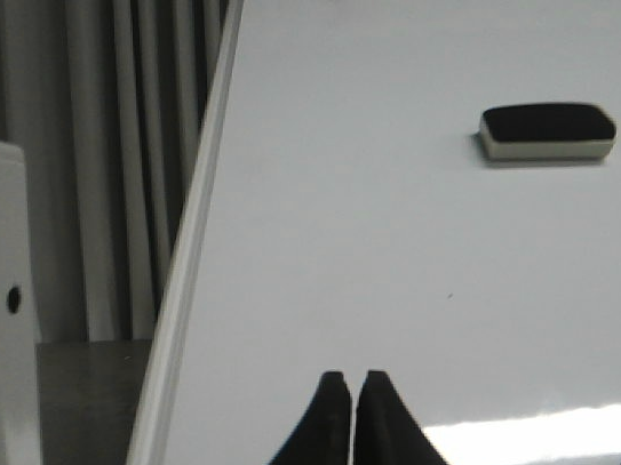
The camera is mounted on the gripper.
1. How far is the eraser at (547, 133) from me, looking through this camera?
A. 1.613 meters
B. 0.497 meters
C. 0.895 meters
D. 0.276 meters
B. 0.497 meters
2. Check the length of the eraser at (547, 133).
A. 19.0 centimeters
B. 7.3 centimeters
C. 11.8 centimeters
C. 11.8 centimeters
